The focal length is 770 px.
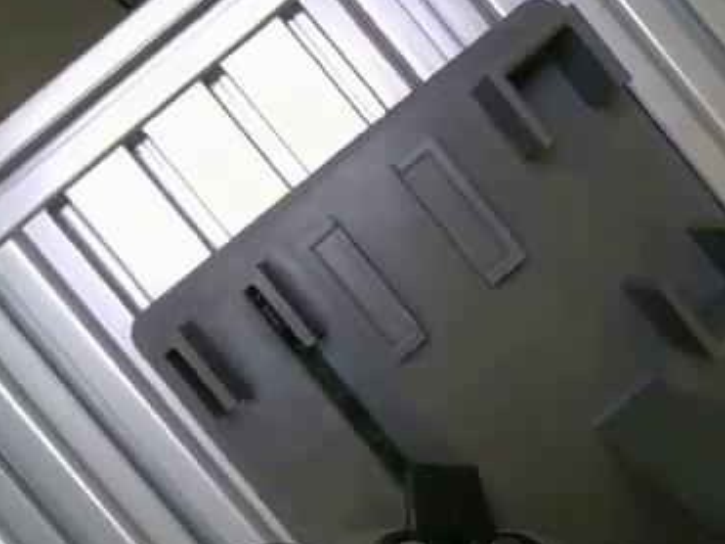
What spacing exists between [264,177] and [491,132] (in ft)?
0.293

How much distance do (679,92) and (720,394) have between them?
4.67 inches

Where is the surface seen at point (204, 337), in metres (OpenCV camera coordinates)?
(-0.059, 0.025, 0.292)

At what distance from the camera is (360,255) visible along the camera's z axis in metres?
0.285

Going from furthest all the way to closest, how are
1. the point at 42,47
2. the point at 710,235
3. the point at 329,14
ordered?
the point at 42,47 > the point at 329,14 > the point at 710,235

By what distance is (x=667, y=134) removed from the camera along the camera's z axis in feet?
0.976

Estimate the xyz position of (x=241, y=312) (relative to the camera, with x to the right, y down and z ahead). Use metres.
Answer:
(-0.046, 0.015, 0.296)

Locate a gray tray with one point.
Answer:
[542,274]

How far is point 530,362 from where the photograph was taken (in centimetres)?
29.4

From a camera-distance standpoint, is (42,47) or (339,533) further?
(42,47)

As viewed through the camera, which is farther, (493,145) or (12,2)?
(12,2)

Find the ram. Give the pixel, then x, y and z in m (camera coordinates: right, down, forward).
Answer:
(356,408), at (-0.002, 0.052, 0.296)

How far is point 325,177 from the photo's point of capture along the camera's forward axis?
0.293 metres

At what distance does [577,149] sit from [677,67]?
54 millimetres

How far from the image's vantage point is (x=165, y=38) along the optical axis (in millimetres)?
303

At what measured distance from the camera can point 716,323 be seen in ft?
0.891

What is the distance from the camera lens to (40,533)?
307 millimetres

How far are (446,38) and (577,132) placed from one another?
0.206ft

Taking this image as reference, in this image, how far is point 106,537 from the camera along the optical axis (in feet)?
1.007
